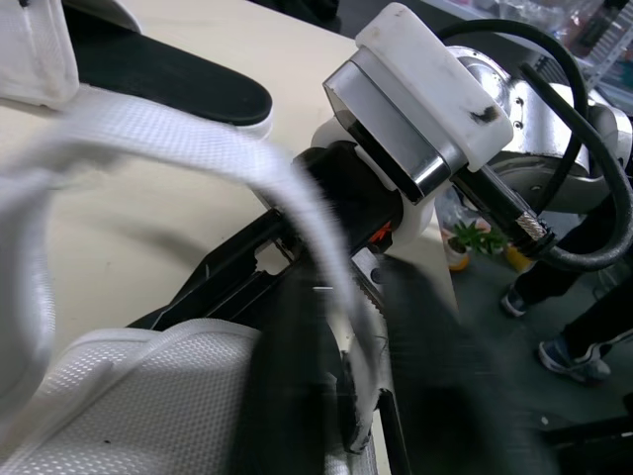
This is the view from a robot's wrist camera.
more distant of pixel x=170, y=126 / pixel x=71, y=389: pixel x=71, y=389
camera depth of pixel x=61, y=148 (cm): 6.2
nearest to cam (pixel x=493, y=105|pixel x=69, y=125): pixel x=69, y=125
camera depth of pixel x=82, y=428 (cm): 7.5
